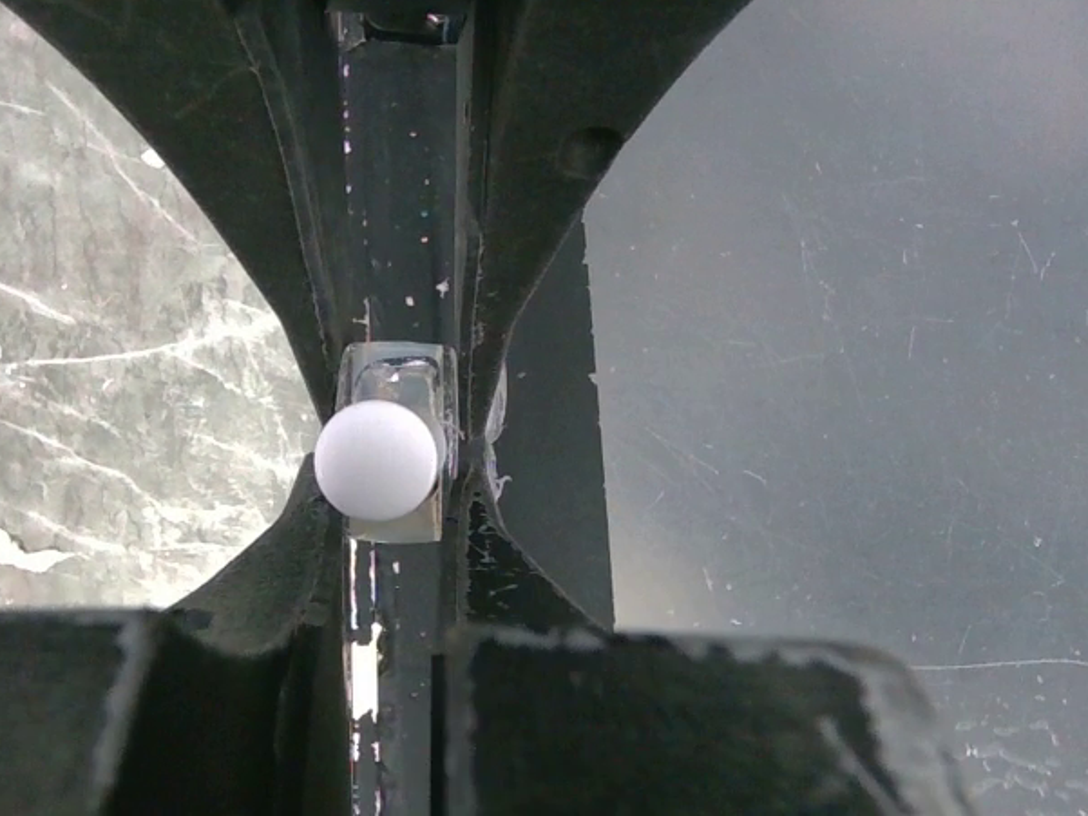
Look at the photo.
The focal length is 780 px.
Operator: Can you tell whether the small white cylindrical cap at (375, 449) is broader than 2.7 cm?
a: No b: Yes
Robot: a
